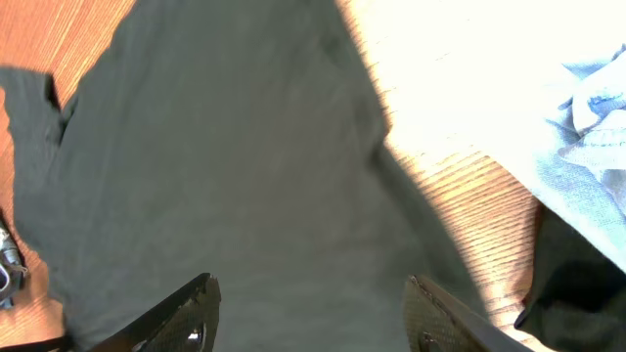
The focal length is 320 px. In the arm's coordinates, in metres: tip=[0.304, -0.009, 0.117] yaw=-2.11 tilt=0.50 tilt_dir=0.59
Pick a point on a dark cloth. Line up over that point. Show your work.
Dark cloth: pixel (572, 316)
Spot straight below the gripper: (397, 191)
Offset right in the picture ≈ 0.093 m
Offset up in the picture ≈ -0.045 m
Picture right, in the arm's axes = (cos(yaw), sin(yaw)) = (cos(-2.11), sin(-2.11)) = (-0.513, -0.858)
Picture up, in the arm's axes = (-sin(yaw), cos(yaw)) = (0.858, -0.513)
Move = offset right * picture right + offset up * picture up = 0.093 * (-0.513, -0.858) + (-0.045) * (0.858, -0.513) = (-0.086, -0.057) m
New position = tip + move = (0.304, -0.009) + (-0.086, -0.057) = (0.218, -0.066) m
Length of the move = sqrt((-0.086)^2 + (-0.057)^2) = 0.103 m
Lined up to begin with (within 0.02 m)? 0.103 >= 0.02, so no
